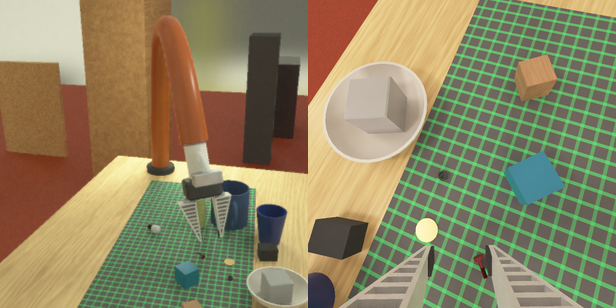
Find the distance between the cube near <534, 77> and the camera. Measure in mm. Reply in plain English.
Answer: The cube near <534, 77> sits 183 mm from the camera.
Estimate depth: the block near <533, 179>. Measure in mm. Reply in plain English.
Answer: Relative to the camera, the block near <533, 179> sits at a depth of 157 mm.
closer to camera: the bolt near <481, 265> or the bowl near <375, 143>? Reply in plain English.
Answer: Comparing the bolt near <481, 265> and the bowl near <375, 143>, the smaller distance from the camera belongs to the bolt.
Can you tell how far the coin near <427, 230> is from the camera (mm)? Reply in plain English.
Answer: The range from the camera to the coin near <427, 230> is 189 mm.
